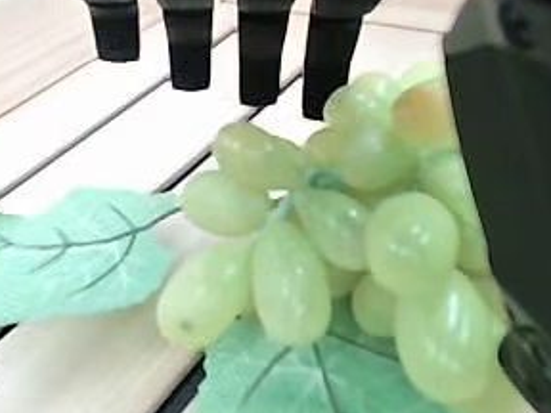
**I want to know how far the surface at (385, 347) is from the surface at (483, 220). Measure in centimetres.**
I get 10.3 cm.

**I want to know how far the surface at (530, 303) is from the surface at (444, 327). Measure in centimetres.**
I get 5.9 cm.

**I want to know how far the surface at (48, 264) is from the surface at (196, 348). Measure in centimetres.**
I get 6.6 cm.

**Which has more distance from the camera: the surface at (385, 347) or the surface at (530, 303)?**
That would be the surface at (385, 347).

**Along the viewing direction, how far away is the surface at (196, 348), in centimetres?**
Roughly 18.1 cm.

